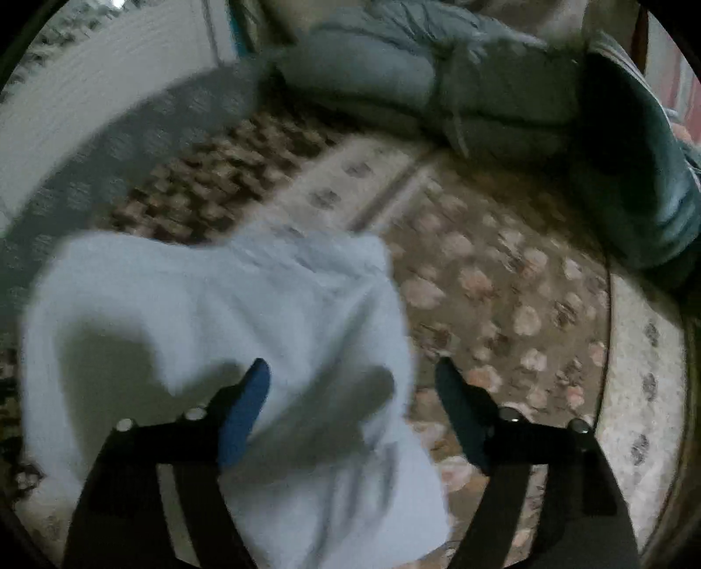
Question: The surface at x=511, y=369 is how far from the surface at x=481, y=402 (cm)?
Answer: 22.1 centimetres

Question: Is the surface at x=511, y=369 more than 40 centimetres from where the picture was taken? (yes/no)
Answer: no

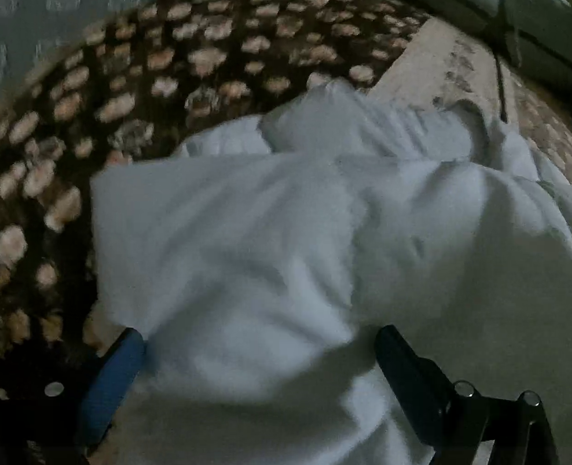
Question: The surface at x=426, y=434 is how far from the surface at x=177, y=102 (cm)?
Answer: 31.7 centimetres

Question: Is the surface at x=41, y=263 more than 9.2 centimetres from where the picture was taken? (yes/no)
Answer: yes

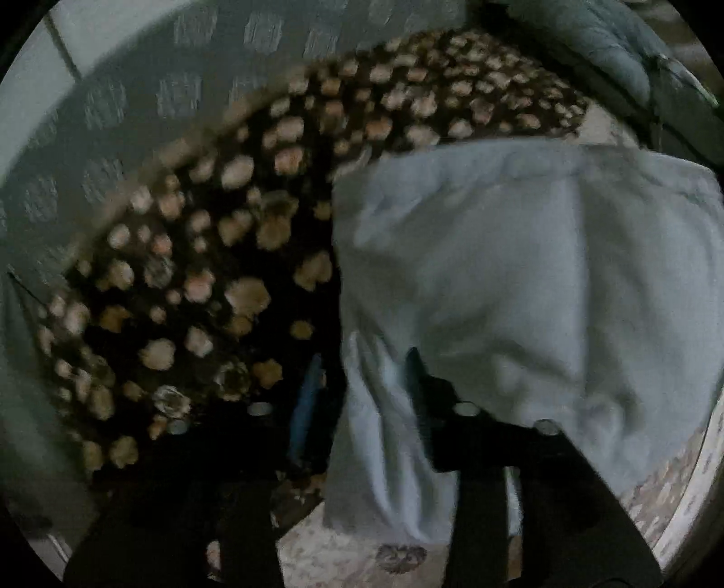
Question: The surface at x=144, y=179 is how far from the surface at x=140, y=200 (cm)?
Answer: 4.6 centimetres

Question: Is the surface at x=144, y=179 more than 70 centimetres from where the picture was taken? (yes/no)
Answer: no

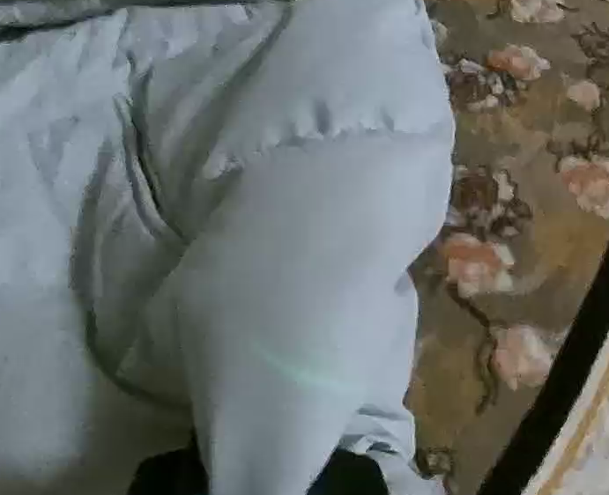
Question: The surface at x=493, y=192 is how far from the surface at x=182, y=486 (cm)?
Answer: 20.2 centimetres

Question: Is the surface at x=602, y=466 more than 31 centimetres from where the picture was taken? (yes/no)
Answer: no

